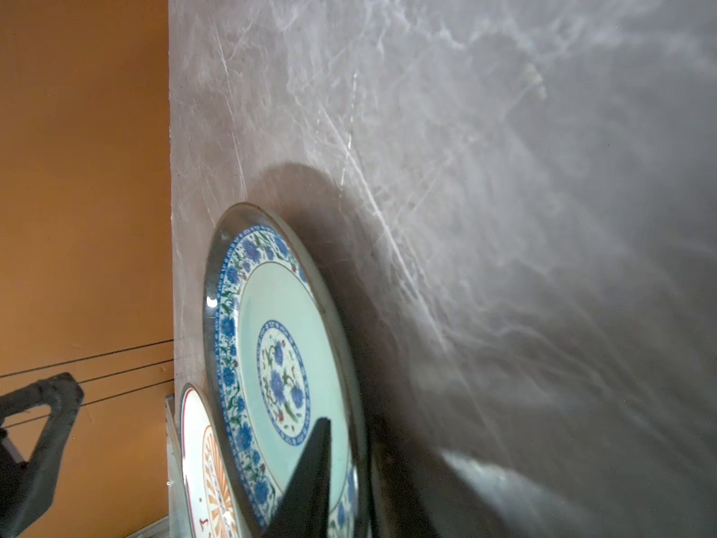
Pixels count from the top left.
Give the depth of the teal patterned plate at (283, 354) relative to the camera.
(1) 14 centimetres (2) 7 centimetres
1
Please tell me the depth of pixel (401, 501) as seen from the camera.
(1) 6 centimetres (2) 51 centimetres (3) 13 centimetres (4) 25 centimetres
1
Pixel (359, 143) or pixel (160, 222), which one's closer?
(1) pixel (359, 143) (2) pixel (160, 222)
1
Find the depth of pixel (222, 441).
(1) 25 centimetres (2) 50 centimetres (3) 36 centimetres (4) 18 centimetres
4
Depth estimate for pixel (325, 508), please.
(1) 4 centimetres (2) 1 centimetre (3) 8 centimetres (4) 3 centimetres
3
Would pixel (215, 474) be more than 40 centimetres from the camera in this shot?
(1) Yes (2) No
2
From the camera, how far is pixel (3, 407)?
(1) 23 centimetres (2) 9 centimetres (3) 14 centimetres
3
